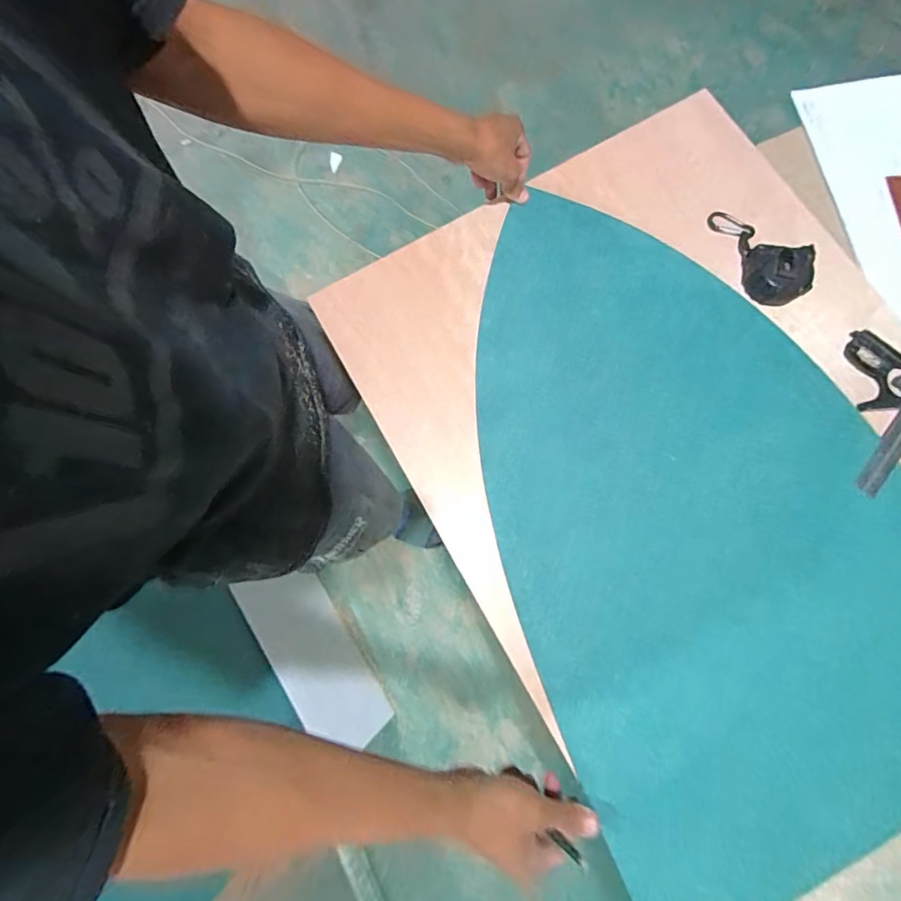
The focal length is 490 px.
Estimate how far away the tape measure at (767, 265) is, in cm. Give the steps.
Opposite edges: (706, 224), (815, 263)
Actual size ≈ 13.8 cm
Size in the image = √((815 - 706)² + (263 - 224)²) = 116 px
Distance = focal length · actual size / size in the image = 490 · 13.8 / 116 = 58.3 cm
